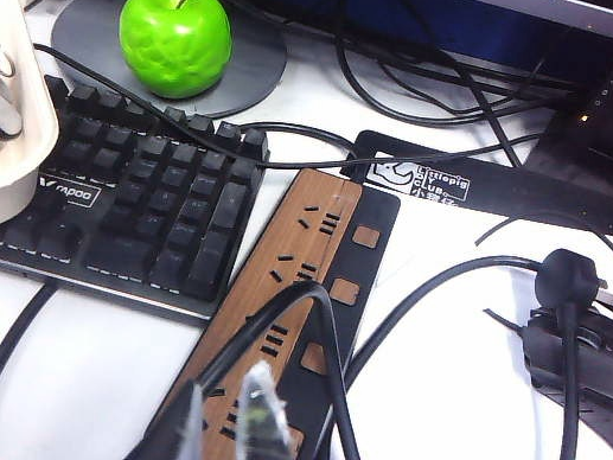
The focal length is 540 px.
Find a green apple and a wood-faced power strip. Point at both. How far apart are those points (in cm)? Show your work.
Green apple: pixel (176, 38), depth ≈ 36.2 cm
Wood-faced power strip: pixel (285, 243), depth ≈ 31.2 cm
Difference across the image ≈ 15.0 cm
Depth difference = 36.2 - 31.2 = 5.0 cm
Distance = √(difference across the image² + depth difference²) = √(15.0² + 5.0²) = 15.8 cm
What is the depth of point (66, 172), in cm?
33.2
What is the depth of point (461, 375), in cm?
30.3
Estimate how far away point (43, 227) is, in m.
0.292
